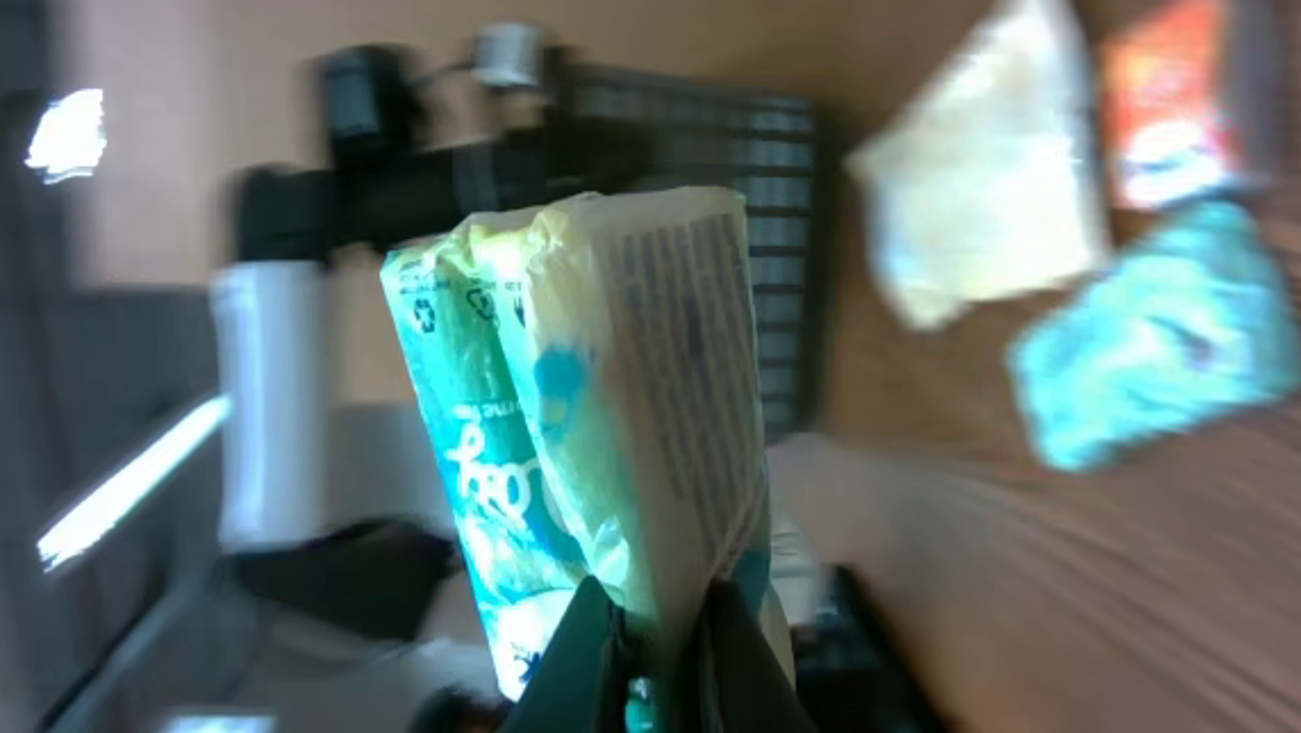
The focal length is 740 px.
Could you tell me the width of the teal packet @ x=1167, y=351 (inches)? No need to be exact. I'd put it at 3 inches.
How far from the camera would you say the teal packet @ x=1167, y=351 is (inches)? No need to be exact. 11 inches.
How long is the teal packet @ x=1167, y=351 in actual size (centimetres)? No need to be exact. My estimate is 11 centimetres.
